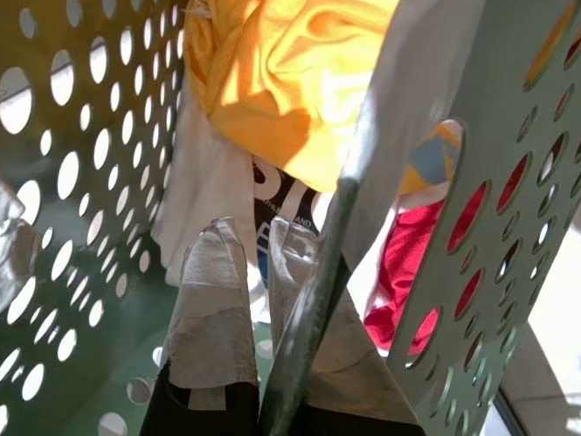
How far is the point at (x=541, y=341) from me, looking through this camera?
roughly 674 mm
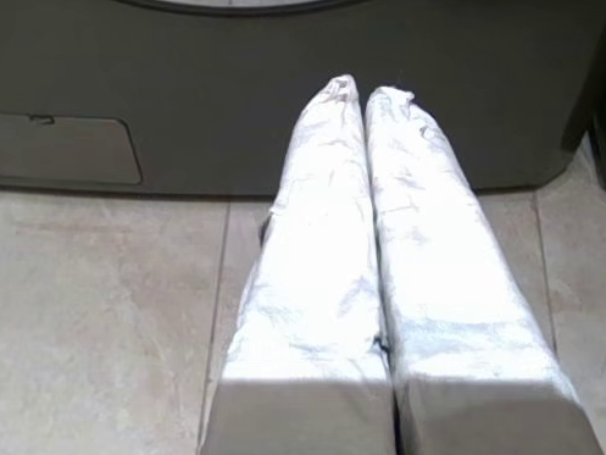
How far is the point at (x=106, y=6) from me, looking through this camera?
roughly 614 mm
